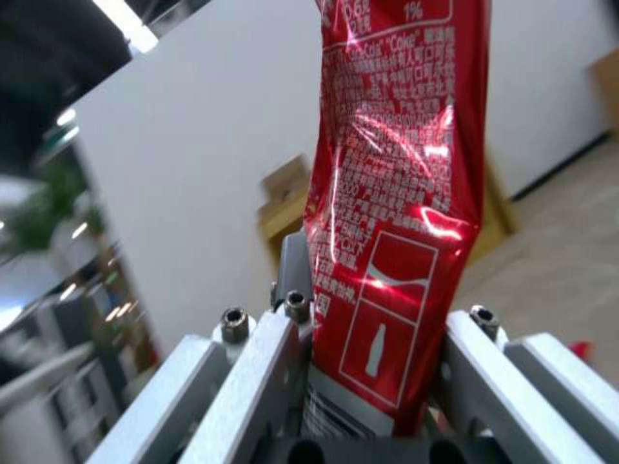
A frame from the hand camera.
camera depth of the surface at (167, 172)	7.8 feet
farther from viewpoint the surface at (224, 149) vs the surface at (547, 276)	The surface at (224, 149)
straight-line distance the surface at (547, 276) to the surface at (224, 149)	6.6 feet
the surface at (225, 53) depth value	7.7 feet
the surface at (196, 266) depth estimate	7.7 feet
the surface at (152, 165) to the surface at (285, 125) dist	3.4 feet
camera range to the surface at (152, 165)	7.8 feet
